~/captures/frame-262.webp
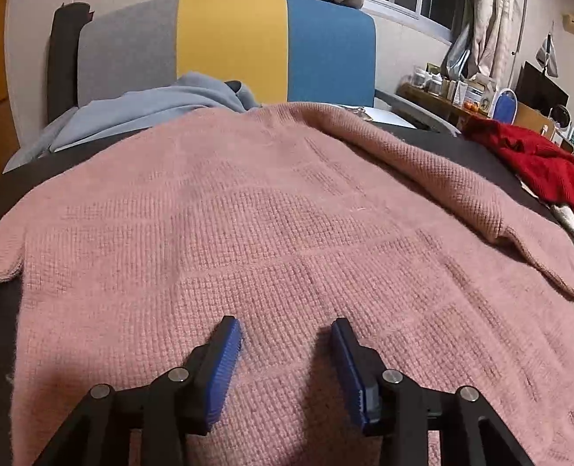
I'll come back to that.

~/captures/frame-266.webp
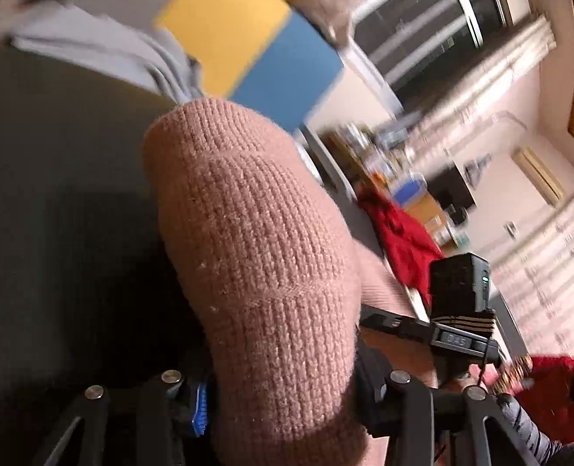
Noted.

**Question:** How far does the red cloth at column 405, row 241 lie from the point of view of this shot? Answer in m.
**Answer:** 0.724 meters

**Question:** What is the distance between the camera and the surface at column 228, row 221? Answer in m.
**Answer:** 0.081 meters

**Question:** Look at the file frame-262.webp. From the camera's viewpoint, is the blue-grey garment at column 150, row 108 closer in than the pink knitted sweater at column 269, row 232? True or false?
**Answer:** False

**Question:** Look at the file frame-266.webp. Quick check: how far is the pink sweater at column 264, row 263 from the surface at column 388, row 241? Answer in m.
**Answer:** 0.696 meters

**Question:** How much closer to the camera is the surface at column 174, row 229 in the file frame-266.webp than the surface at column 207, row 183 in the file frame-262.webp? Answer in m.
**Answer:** 0.115 meters

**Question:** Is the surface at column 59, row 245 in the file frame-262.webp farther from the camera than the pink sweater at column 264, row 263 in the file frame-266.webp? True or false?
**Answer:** True

